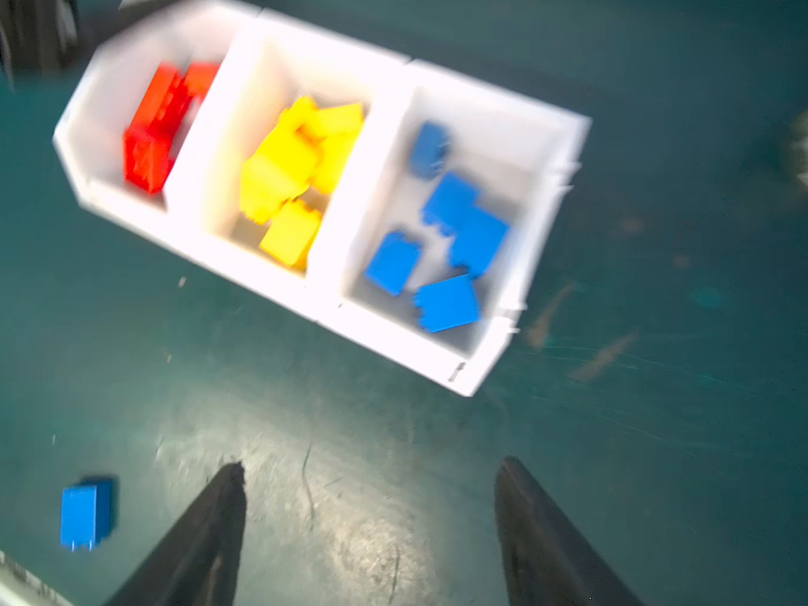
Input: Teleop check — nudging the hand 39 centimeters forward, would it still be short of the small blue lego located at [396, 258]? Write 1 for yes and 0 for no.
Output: 0
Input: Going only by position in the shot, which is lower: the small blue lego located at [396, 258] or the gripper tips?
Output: the gripper tips
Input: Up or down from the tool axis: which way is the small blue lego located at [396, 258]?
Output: down
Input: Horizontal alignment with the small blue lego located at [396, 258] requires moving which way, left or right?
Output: right
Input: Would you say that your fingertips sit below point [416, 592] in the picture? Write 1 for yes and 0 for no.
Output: 0
